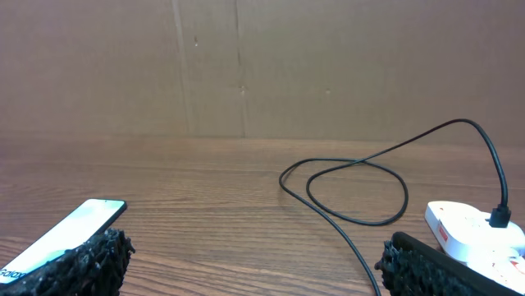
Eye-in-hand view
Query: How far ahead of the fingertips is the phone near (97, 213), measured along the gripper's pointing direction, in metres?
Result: 0.250 m.
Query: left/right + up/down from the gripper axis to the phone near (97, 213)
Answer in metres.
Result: Left 0.250 m; down 0.187 m.
